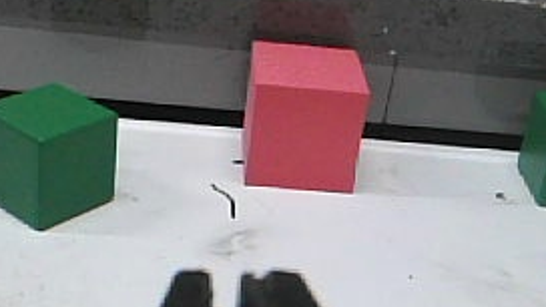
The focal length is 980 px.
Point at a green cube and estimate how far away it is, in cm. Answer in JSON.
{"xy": [49, 141], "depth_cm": 44.6}
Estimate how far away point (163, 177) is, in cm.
52.0
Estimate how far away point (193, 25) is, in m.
0.56
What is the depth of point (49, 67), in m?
0.57
